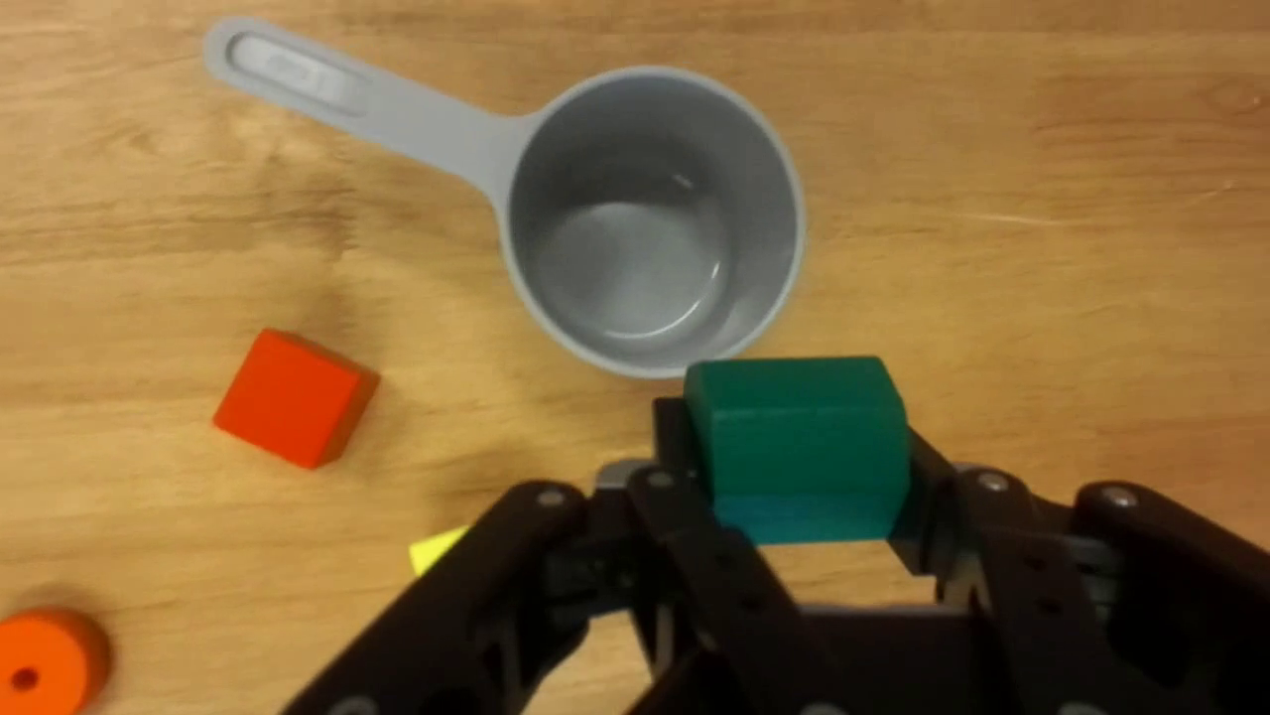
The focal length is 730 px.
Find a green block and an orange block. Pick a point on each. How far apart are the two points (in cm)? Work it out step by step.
Green block: pixel (800, 423), depth ≈ 14.0 cm
Orange block: pixel (293, 405), depth ≈ 21.7 cm
Offset across the image ≈ 13.4 cm
Depth offset = 21.7 - 14.0 = 7.7 cm
Distance = sqrt(offset across the image^2 + depth offset^2) = sqrt(13.4^2 + 7.7^2) = 15.5 cm
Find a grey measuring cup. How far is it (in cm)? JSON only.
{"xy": [637, 180], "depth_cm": 25.4}
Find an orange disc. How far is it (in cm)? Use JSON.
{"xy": [55, 646], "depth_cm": 22.4}
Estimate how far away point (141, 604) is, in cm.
23.7
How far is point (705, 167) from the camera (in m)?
0.245
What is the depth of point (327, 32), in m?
0.247
